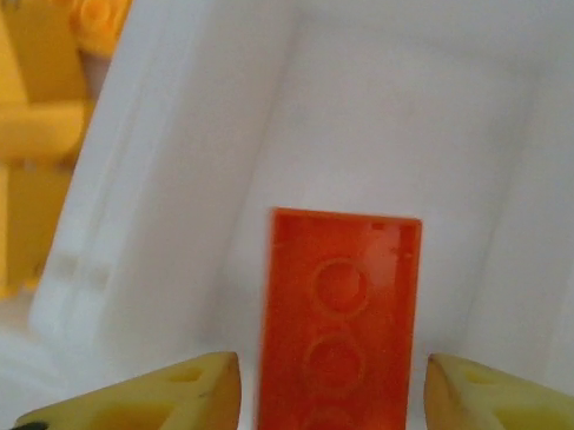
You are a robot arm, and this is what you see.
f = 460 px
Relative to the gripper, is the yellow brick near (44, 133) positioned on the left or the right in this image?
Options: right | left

left

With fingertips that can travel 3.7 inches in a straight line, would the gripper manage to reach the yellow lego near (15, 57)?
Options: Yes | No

No

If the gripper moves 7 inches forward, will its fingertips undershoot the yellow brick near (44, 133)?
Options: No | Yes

No

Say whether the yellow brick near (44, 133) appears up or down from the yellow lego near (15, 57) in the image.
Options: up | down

down

